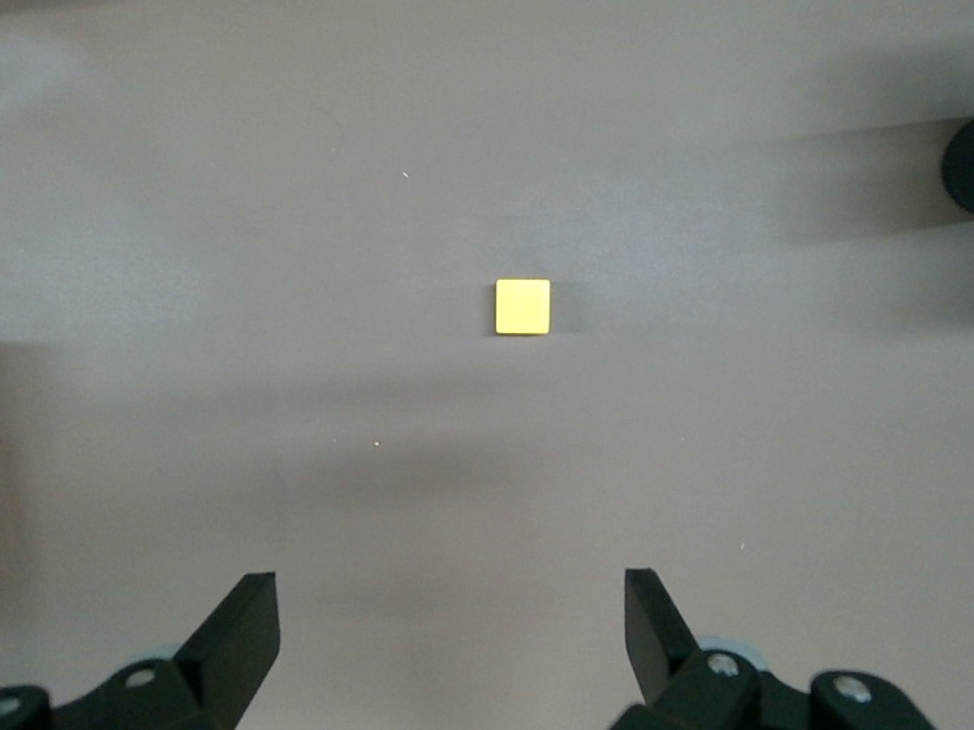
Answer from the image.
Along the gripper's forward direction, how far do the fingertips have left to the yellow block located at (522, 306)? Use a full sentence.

Counting only the direction the gripper points, the yellow block located at (522, 306) is ahead of the jaw tips by 390 mm.

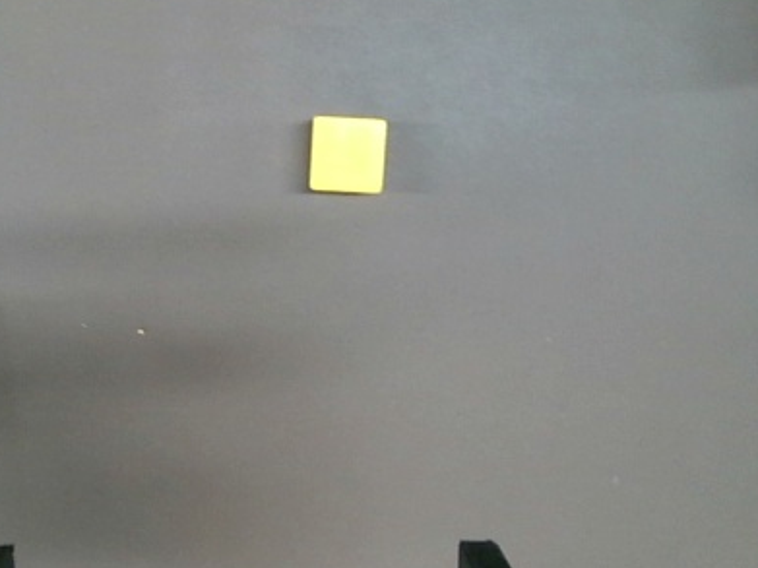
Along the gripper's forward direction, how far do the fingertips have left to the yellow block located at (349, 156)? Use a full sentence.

Counting only the direction the gripper points, the yellow block located at (349, 156) is ahead of the jaw tips by 356 mm.

